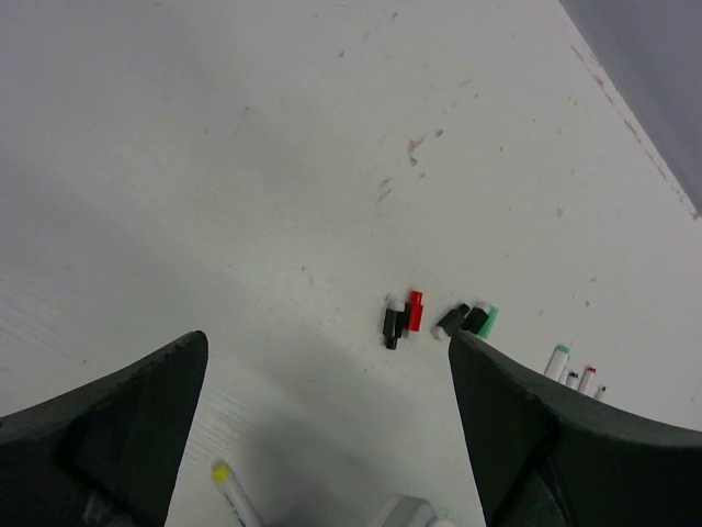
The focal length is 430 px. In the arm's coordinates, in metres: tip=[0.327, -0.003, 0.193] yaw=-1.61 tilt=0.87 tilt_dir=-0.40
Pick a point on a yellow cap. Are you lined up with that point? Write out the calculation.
Yellow cap: pixel (221, 469)
Where the gripper would land if lowered straight down: (247, 289)
Offset right in the picture ≈ -0.021 m
Offset up in the picture ≈ -0.133 m
Picture right, in the arm's axes = (cos(yaw), sin(yaw)) = (cos(-1.61), sin(-1.61)) = (-0.039, -0.999)
Picture up, in the arm's axes = (-sin(yaw), cos(yaw)) = (0.999, -0.039)
Move = offset right × picture right + offset up × picture up = -0.021 × (-0.039, -0.999) + (-0.133) × (0.999, -0.039) = (-0.132, 0.026) m
Goal = tip + move = (0.327, -0.003) + (-0.132, 0.026) = (0.195, 0.023) m
Distance to move = √((-0.132)² + 0.026²) = 0.135 m
Lined up (within 0.02 m)? 0.135 ≥ 0.02, so no
